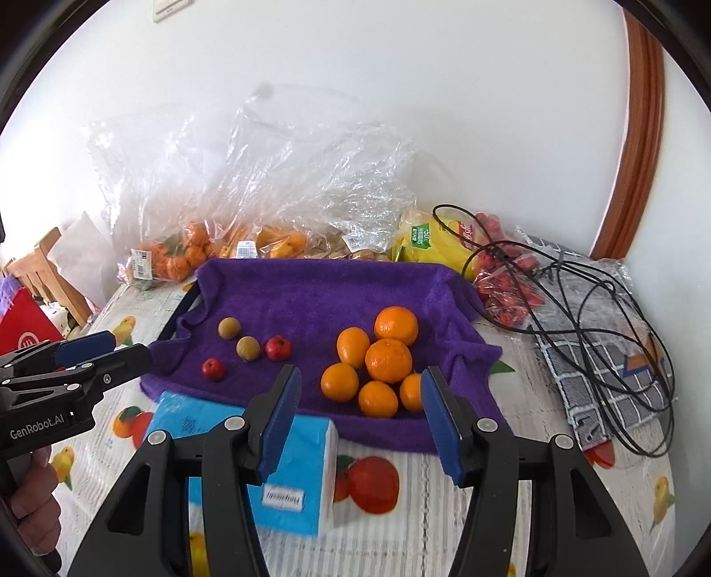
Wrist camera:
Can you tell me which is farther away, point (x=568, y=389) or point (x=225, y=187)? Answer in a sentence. In this photo, of point (x=568, y=389) and point (x=225, y=187), the more distant one is point (x=225, y=187).
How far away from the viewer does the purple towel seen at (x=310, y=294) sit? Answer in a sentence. The camera is separated from the purple towel seen at (x=310, y=294) by 34.6 centimetres.
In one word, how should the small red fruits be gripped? Gently
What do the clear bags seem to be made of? Thin plastic
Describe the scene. A table with a fruit-patterned cover holds a purple cloth with oranges and smaller round fruits on it. Plastic bags of produce sit behind it, with a blue packet in front and a coil of black cable on the right. Black and blue gripper fingers reach in from the bottom, and a hand holds a similar gripper on the left.
